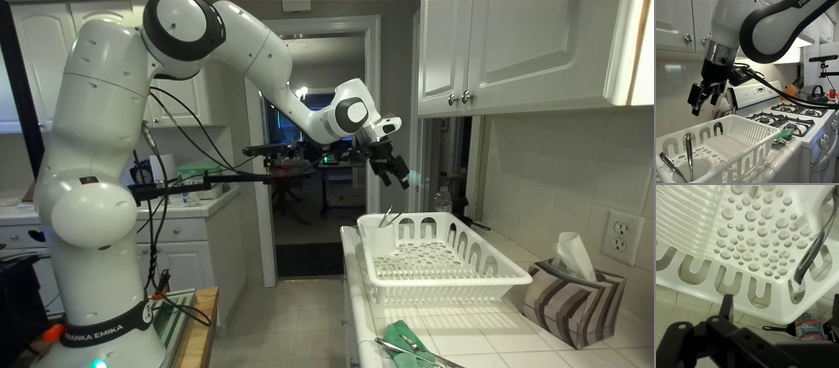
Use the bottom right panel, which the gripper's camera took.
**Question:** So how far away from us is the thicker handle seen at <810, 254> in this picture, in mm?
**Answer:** That's 256 mm.

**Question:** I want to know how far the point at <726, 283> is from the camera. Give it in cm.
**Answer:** Depth: 42.5 cm.

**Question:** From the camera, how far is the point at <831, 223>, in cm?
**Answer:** About 26.3 cm.

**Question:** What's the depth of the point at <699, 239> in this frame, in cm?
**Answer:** 41.6 cm.

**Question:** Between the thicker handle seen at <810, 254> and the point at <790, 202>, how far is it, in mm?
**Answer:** Roughly 145 mm in a straight line.

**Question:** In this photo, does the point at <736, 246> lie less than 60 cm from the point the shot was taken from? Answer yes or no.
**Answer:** Yes

